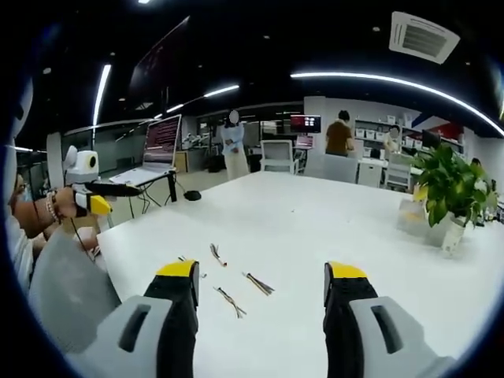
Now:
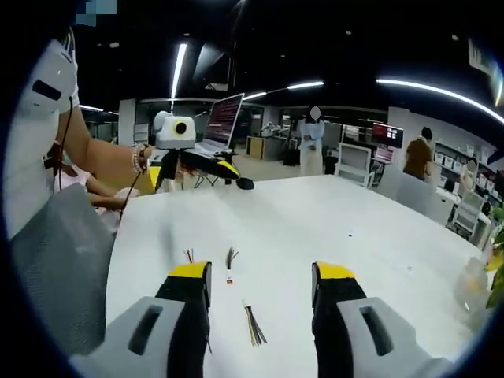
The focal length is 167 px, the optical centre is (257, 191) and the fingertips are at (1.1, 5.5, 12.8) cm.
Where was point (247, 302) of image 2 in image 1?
[246, 272]
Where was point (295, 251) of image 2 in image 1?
[259, 234]
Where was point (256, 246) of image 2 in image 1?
[228, 238]
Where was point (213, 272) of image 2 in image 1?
[200, 271]
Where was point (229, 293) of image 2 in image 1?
[226, 273]
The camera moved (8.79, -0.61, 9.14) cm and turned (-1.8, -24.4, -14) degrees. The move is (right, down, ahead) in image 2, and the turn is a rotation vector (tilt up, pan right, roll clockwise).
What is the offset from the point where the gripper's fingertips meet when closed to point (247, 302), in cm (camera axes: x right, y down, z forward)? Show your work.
Same point in image 1: (246, 272)
Lens distortion: large, but it mostly cancels out here
Without the rotation = (246, 272) rotated by (1.8, 24.4, 14) degrees = (299, 272)
Shift in x = 299 − 247 = 52 px
Pixels from centre = 299 − 257 = 42 px
Depth = (focal length × move right − pixels from centre × move ahead) ÷ shift = (167 × 8.79 − 42 × 9.14) ÷ 52 = (1467.93 − 383.88) ÷ 52 = 1084.05 ÷ 52 = 20.8 cm
Right of the camera ≈ -1.6 cm
Down from the camera ≈ 16.5 cm
Offset = (right, down, depth) − fingertips = (-1.6, 16.5, 20.8) − (1.1, 5.5, 12.8) = (-2.7, 11.0, 8.0) cm
Is that point where the fingertips would close? no
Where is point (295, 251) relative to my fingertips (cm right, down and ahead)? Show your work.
Same point in image 1: (259, 234)
Lens distortion: too large to triangulate
Depth ≈ 34.8 cm
Right of the camera ≈ 8.4 cm
Down from the camera ≈ 13.4 cm
Offset = (right, down, depth) − fingertips = (8.4, 13.4, 34.8) − (1.1, 5.5, 12.8) = (7.3, 7.9, 22.0) cm
Is that point where the fingertips would close? no
